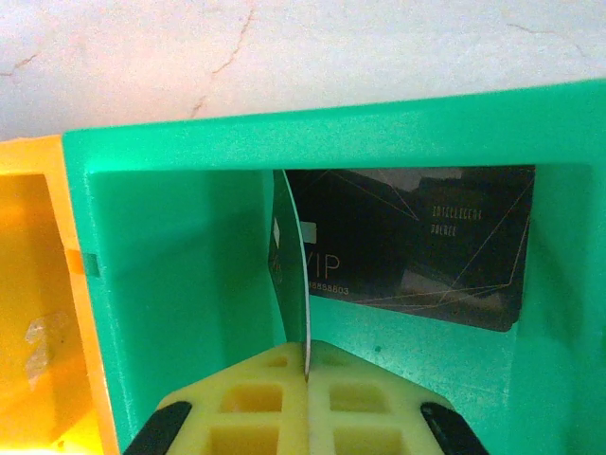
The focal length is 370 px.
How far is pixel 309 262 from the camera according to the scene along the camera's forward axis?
0.14 meters

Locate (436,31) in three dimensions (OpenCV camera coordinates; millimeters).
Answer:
(43, -62, 118)

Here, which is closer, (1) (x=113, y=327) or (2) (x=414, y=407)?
(2) (x=414, y=407)

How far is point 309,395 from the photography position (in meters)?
0.07

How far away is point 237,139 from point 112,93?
0.16m

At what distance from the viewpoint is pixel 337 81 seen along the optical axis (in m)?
0.14

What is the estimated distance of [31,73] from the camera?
0.22 m

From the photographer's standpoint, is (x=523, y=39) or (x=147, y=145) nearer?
(x=147, y=145)

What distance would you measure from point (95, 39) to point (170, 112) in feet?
0.20

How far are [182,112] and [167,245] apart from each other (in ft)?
0.29

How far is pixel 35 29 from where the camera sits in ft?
0.68

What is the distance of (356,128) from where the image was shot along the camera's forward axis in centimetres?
5.9

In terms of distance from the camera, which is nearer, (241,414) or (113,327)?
(241,414)

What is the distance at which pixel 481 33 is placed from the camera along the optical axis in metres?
0.11

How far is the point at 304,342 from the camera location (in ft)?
0.29

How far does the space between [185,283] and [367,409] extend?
2.70 inches

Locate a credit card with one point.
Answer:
(290,275)

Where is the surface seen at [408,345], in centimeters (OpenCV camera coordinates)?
(4.1, 4.5, 14.2)
